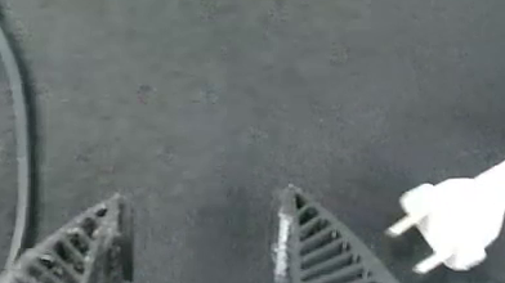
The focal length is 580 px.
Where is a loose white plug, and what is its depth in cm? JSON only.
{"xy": [456, 216], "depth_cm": 15.6}
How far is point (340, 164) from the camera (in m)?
0.17
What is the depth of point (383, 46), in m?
0.18
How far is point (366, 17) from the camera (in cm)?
18.7
